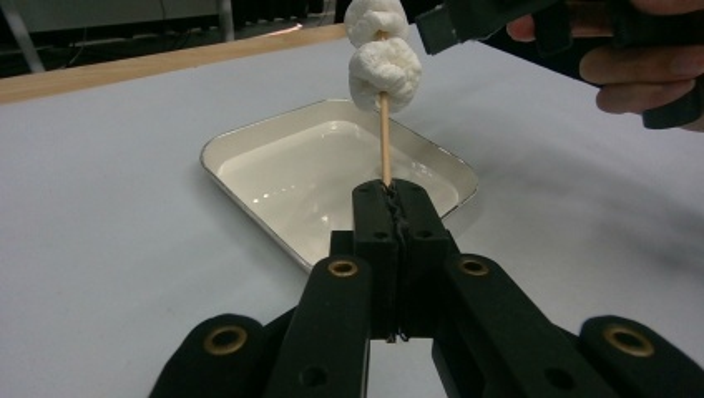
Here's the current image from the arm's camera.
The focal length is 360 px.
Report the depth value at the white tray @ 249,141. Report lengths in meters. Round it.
About 0.27m
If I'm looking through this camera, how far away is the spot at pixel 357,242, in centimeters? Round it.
About 8cm
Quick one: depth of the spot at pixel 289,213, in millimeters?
About 231mm
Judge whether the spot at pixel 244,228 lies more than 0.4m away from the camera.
No
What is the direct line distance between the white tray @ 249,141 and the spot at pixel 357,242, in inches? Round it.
About 8in
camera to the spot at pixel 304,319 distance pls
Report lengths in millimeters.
About 58mm
